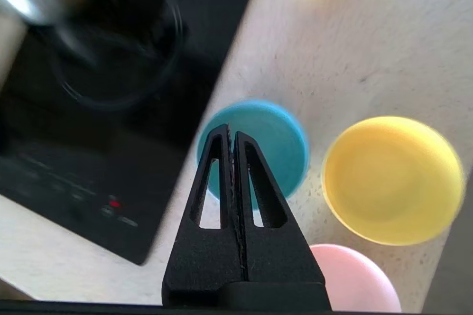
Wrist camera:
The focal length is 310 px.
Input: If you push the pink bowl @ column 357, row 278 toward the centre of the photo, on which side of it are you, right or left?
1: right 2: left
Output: 1
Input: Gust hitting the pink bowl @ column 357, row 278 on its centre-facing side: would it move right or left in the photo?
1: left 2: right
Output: 2
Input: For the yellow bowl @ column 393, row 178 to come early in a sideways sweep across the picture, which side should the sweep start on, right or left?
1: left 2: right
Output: 2
